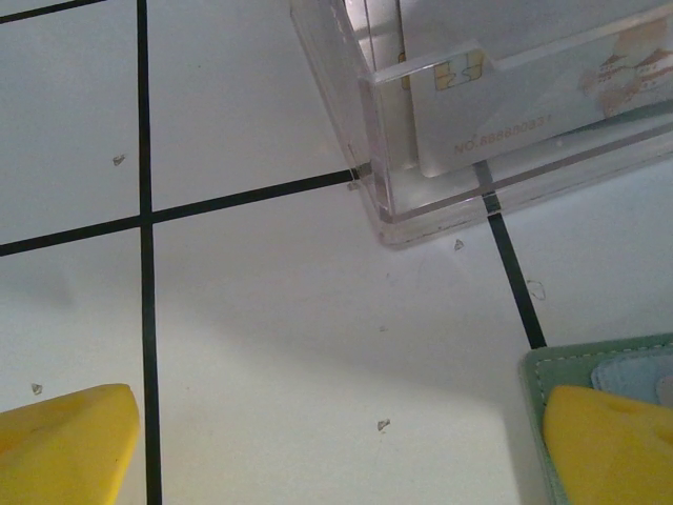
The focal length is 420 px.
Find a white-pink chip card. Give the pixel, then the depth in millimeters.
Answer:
(506, 116), 98 millimeters

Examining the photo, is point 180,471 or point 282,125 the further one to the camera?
point 282,125

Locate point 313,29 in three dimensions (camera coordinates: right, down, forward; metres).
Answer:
(-0.007, -0.075, 0.138)

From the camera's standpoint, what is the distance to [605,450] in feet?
0.25

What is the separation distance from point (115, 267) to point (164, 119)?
0.05 m

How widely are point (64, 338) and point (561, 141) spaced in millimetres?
146

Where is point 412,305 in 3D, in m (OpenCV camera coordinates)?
(0.020, 0.013, 0.109)

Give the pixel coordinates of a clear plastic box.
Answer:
[379,158]

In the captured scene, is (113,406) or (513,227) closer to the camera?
(113,406)

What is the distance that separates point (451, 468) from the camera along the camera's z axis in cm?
9.6

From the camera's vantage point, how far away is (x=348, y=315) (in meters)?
0.11

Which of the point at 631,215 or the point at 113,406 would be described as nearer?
the point at 113,406

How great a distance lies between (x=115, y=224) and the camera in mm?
127

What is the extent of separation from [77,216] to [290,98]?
0.253 feet

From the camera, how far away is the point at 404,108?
0.09m

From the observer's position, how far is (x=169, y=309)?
11.6 cm

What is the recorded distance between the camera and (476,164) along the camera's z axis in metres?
0.11

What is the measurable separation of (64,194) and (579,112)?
0.15m

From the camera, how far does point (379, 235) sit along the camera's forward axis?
11.6 centimetres
